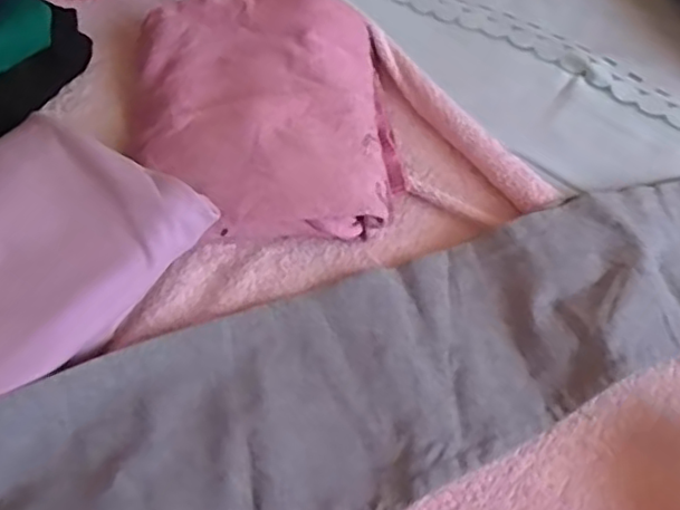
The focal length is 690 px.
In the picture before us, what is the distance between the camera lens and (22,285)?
16.25 inches

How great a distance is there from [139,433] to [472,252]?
23.1 cm

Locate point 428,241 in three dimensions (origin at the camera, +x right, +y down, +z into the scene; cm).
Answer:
(6.0, -1.3, 48.3)

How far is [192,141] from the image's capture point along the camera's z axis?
0.464 metres

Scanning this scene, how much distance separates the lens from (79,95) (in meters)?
0.539

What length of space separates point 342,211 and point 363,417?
12.2cm

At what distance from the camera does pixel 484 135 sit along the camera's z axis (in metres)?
0.501

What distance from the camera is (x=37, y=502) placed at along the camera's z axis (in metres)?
0.396

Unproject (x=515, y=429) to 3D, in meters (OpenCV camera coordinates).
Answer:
(0.096, 0.091, 0.410)

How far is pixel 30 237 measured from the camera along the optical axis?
1.381 feet

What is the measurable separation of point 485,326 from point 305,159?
15.4 cm

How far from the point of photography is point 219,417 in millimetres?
407

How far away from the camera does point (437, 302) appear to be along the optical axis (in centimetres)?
44.5

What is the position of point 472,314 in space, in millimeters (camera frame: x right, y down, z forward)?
(82, 32, 445)

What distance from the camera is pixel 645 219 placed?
18.37 inches

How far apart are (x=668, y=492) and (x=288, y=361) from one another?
0.711 ft

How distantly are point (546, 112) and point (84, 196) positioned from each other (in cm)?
35.3

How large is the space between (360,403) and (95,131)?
0.945ft
